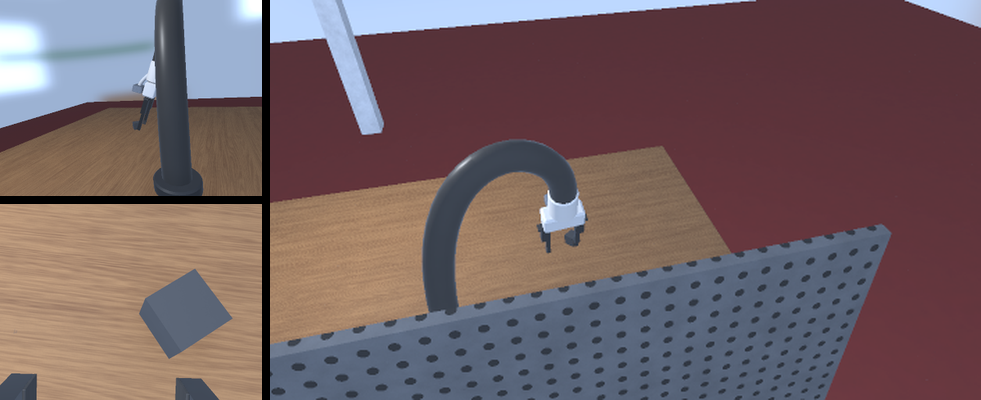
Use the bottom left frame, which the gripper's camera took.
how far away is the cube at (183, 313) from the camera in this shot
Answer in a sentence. The cube at (183, 313) sits about 0.129 metres away.
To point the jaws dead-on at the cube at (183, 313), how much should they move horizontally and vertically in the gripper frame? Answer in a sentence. I'd say 0.032 metres right and 0.030 metres up.
